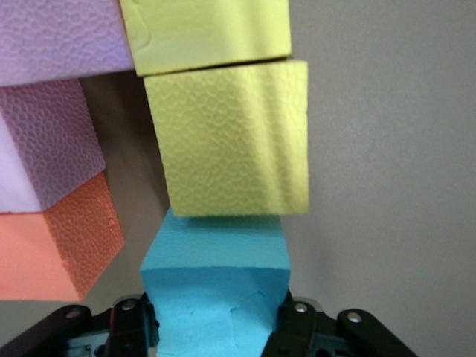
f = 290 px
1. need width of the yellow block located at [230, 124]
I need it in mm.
58 mm
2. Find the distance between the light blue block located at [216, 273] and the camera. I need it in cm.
12.1 cm
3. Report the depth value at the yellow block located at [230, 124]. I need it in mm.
109 mm
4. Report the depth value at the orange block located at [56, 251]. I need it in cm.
15.3 cm
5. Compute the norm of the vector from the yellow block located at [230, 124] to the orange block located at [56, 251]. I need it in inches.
4.7 in
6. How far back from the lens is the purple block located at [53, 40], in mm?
105 mm
